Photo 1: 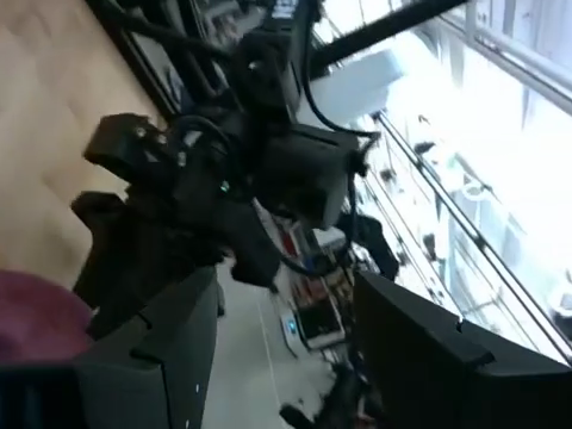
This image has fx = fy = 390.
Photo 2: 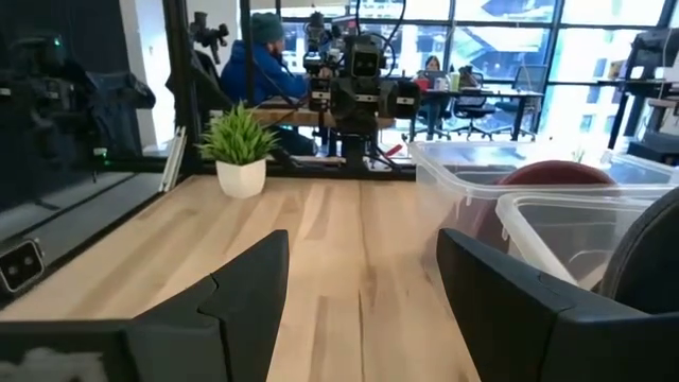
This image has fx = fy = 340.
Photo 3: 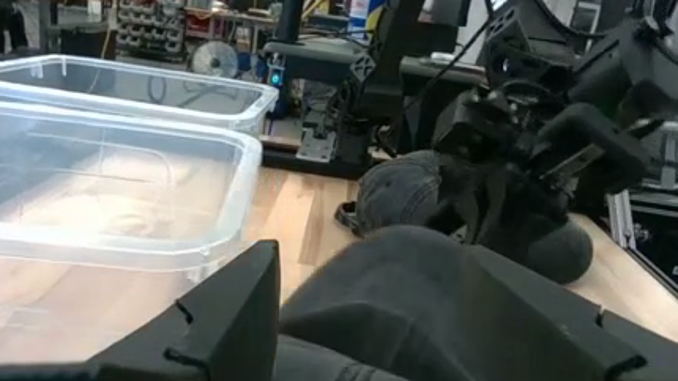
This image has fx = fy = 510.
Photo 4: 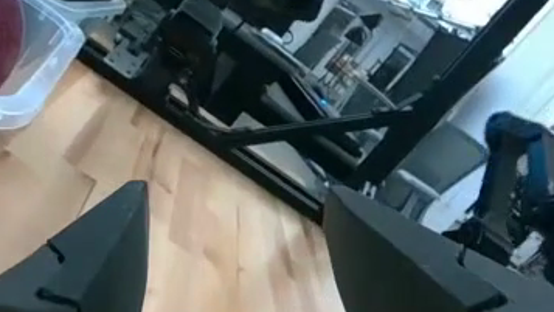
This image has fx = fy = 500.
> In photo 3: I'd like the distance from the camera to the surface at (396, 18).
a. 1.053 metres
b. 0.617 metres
b
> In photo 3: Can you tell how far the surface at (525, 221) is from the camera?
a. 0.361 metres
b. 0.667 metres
a
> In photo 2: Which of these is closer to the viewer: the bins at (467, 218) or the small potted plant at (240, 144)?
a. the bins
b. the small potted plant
a
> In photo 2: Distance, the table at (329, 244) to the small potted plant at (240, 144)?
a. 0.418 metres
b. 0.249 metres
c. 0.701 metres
b
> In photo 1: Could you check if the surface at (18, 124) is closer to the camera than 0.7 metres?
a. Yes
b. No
a
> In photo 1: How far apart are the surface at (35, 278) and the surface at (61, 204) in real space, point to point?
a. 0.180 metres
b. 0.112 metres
b
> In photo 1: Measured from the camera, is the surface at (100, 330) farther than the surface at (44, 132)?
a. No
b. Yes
a
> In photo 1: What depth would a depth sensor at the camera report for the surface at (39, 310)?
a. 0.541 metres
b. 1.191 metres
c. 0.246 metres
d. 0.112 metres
c
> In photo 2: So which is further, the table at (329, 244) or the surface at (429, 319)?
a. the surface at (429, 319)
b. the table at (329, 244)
b
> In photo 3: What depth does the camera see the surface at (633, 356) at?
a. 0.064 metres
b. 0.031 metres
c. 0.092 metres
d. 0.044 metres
a
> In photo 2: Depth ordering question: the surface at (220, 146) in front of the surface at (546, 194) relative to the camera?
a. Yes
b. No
b
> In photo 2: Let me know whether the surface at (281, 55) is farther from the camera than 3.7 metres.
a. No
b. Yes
a
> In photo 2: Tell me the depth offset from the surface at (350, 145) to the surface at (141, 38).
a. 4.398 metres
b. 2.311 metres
b
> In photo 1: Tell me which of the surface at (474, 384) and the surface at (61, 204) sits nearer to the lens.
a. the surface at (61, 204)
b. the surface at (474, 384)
b
